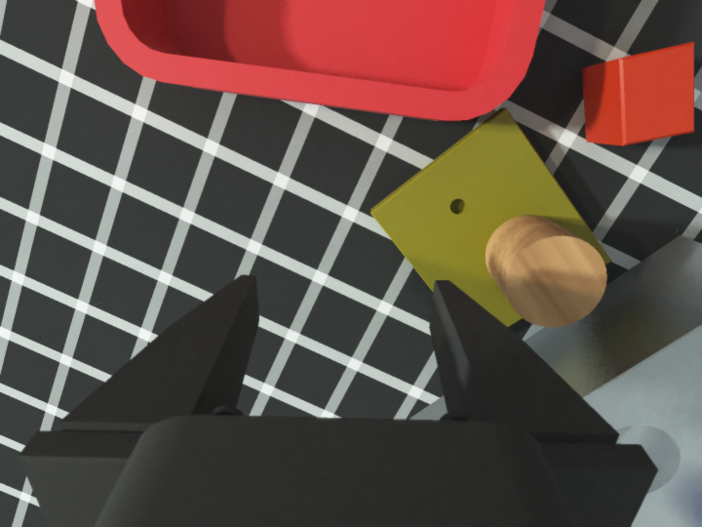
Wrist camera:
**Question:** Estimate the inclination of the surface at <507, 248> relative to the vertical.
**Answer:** About 0 deg

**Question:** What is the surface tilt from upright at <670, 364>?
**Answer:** About 90 deg

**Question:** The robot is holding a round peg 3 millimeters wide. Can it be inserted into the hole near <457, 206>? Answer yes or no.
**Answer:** Yes

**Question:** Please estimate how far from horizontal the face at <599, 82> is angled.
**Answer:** About 90 deg

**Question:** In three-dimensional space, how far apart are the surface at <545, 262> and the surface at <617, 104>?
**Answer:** About 57 millimeters

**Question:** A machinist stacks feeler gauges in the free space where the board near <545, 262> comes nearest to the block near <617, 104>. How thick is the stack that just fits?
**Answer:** About 18 millimeters

